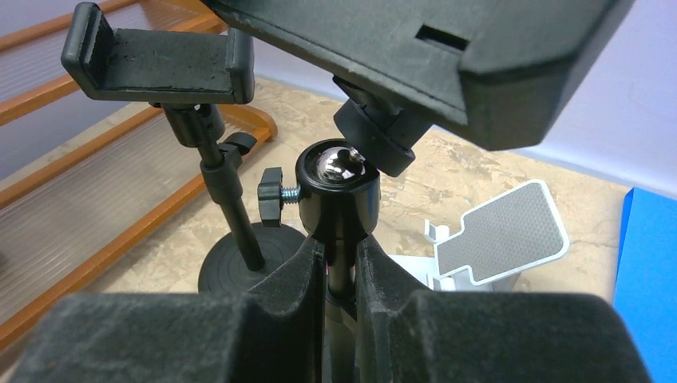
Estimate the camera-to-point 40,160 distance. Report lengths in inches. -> Point 40,160 sits about 17.0 inches away.
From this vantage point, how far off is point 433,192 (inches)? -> I'd estimate 15.7 inches.
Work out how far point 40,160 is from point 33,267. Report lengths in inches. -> approx 6.8 inches
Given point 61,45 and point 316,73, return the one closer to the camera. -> Point 61,45 is in front.
